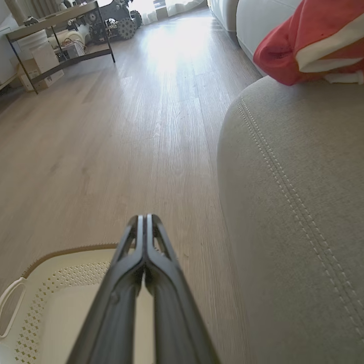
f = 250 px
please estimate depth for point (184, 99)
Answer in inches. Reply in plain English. Point (184, 99) appears at a camera distance of 50.7in.
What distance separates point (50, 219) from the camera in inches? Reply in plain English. The distance between the lens and point (50, 219) is 31.0in.
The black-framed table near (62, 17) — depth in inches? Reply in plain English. The camera sees the black-framed table near (62, 17) at a depth of 70.7in.
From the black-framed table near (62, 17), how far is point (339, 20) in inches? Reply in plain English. The Euclidean distance from the black-framed table near (62, 17) to point (339, 20) measures 85.7in.
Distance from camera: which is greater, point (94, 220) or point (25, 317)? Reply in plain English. Between point (94, 220) and point (25, 317), the object deeper in the scene is point (94, 220).
